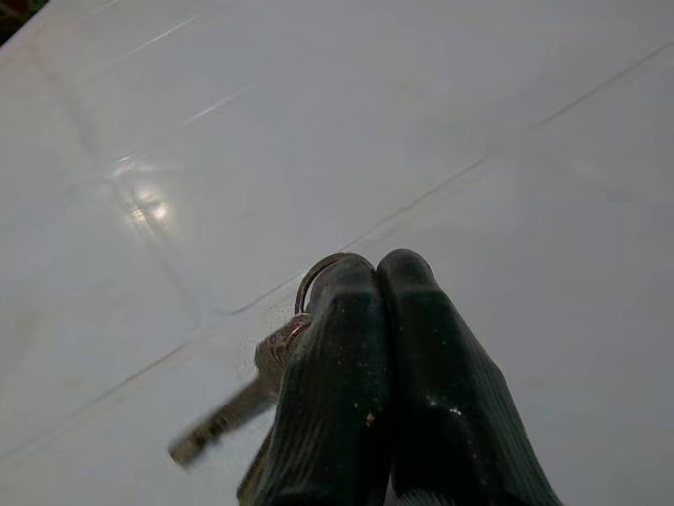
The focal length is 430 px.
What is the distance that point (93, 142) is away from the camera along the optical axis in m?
0.219

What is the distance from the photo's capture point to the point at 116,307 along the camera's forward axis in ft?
0.467

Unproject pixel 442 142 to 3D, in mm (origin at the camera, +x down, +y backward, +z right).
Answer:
(-37, -151, 38)

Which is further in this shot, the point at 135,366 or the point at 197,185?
the point at 197,185

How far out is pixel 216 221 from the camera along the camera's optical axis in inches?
6.12

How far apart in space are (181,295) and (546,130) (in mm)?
133

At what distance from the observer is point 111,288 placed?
14.9 cm

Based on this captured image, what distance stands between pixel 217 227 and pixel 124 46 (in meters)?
0.210

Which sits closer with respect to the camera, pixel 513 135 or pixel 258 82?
pixel 513 135

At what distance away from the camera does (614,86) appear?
14.7 cm

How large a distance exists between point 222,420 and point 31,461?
0.059 metres

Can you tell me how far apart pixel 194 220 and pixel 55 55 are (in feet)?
0.857

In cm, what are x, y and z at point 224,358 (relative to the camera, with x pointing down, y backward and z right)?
(3.1, -11.8, -3.1)

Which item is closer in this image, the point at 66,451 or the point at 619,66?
the point at 66,451

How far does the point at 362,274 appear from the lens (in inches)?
3.45

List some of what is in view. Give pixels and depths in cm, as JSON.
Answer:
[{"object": "keys", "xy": [268, 365], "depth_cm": 10.9}]

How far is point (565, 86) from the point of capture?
0.152 m

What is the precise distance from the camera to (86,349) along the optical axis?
0.135m
